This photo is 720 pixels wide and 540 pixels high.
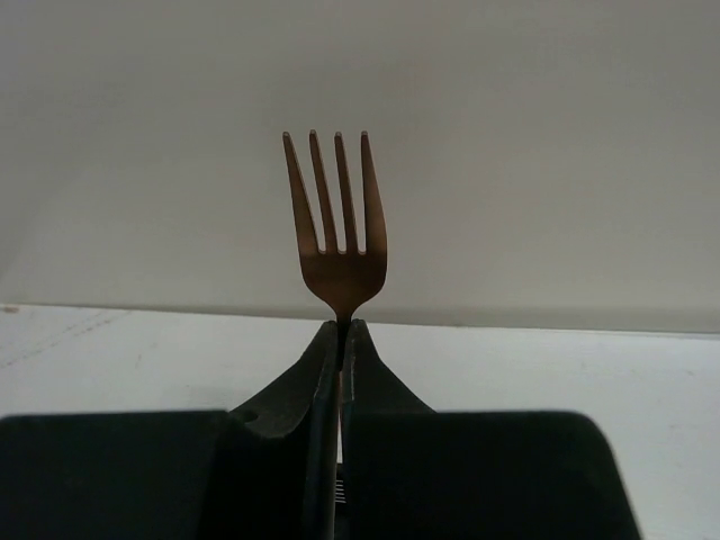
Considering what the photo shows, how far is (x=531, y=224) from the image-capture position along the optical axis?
0.34m

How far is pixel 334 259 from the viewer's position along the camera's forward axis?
5.33 inches

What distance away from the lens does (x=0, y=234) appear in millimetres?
467

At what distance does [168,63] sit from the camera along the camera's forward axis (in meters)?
0.28

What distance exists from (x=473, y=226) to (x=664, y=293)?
18.7 cm

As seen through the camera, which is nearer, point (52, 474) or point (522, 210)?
point (52, 474)

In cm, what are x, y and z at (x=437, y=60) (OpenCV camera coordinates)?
(4.3, -12.2, 25.3)

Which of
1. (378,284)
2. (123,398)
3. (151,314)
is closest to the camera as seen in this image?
(378,284)

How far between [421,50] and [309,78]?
7.0cm

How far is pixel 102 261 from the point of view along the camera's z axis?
480 millimetres

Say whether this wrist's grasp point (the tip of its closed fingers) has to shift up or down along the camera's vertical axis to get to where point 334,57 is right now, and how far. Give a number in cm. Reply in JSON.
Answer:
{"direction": "up", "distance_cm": 14.6}

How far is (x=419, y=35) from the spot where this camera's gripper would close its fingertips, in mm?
181

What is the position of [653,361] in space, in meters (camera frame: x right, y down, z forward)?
(0.268, 0.082, 0.405)

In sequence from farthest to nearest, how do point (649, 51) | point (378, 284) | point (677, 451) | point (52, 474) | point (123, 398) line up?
point (123, 398)
point (677, 451)
point (649, 51)
point (378, 284)
point (52, 474)

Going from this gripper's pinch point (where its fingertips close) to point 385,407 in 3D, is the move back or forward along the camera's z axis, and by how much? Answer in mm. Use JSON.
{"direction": "back", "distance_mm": 71}

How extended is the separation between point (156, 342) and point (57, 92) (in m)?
0.29

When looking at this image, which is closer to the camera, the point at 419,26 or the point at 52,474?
the point at 52,474

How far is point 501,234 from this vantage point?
1.179ft

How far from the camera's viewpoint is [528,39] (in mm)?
237

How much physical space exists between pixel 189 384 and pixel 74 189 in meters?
0.22

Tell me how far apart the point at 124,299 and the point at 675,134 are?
568 mm

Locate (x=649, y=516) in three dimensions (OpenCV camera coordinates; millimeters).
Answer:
(217, 184, 332)

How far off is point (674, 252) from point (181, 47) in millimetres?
384

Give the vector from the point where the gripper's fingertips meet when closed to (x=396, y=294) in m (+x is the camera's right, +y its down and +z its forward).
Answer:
(0.040, 0.002, 0.298)

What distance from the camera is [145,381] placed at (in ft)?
1.58

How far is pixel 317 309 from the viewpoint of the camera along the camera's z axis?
1.614 feet

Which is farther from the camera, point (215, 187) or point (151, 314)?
point (151, 314)
